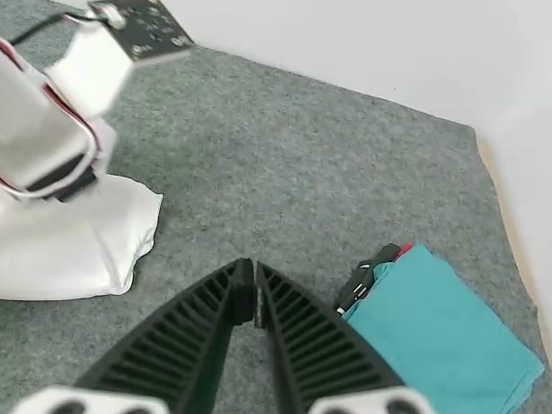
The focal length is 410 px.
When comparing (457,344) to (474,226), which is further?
(474,226)

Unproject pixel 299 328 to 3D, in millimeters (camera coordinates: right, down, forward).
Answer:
(6, 30, 100)

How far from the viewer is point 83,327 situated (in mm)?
326

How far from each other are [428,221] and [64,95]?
1.435 feet

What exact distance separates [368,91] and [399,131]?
0.243ft

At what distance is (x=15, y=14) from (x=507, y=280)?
65.9cm

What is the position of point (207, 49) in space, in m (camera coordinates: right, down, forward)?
(-0.087, -0.202, 0.527)

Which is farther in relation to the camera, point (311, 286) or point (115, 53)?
point (311, 286)

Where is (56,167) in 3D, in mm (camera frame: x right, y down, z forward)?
(-131, -23, 248)

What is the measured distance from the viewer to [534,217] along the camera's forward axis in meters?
0.555

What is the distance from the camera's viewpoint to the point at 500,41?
51.8 centimetres

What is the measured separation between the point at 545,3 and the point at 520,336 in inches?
15.42

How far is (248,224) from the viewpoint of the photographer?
1.391 ft

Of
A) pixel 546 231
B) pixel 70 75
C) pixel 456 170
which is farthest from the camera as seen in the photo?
pixel 456 170

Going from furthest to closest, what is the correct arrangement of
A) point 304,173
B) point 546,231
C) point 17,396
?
point 546,231
point 304,173
point 17,396

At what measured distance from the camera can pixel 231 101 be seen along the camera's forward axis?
1.634 ft

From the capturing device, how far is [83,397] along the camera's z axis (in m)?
0.073

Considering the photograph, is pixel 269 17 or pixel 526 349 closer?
pixel 526 349

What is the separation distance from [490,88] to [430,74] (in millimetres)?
96

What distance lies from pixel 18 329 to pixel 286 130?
0.342 metres

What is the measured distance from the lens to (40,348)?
1.013 ft

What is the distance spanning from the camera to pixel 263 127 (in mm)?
497

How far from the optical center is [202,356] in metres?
0.092
